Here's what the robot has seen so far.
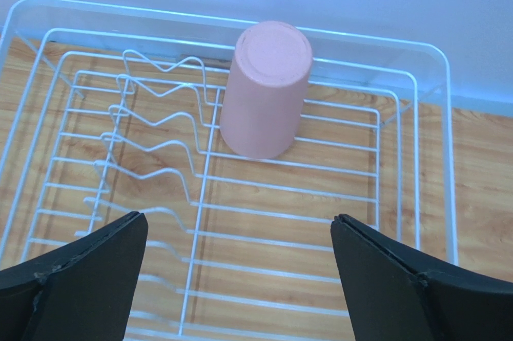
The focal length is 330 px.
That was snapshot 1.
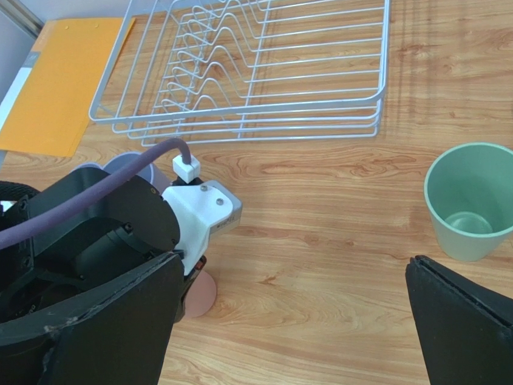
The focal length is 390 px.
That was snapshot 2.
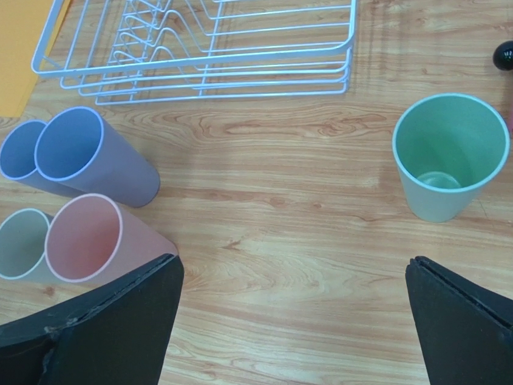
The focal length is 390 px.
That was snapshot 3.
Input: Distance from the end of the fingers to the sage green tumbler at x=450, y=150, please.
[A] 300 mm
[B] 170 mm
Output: [A]
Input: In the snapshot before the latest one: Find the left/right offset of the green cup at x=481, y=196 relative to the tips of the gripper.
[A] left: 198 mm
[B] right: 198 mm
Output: [B]
